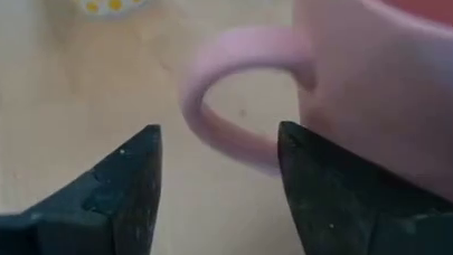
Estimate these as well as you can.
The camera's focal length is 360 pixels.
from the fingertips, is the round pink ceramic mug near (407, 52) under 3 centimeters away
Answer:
No
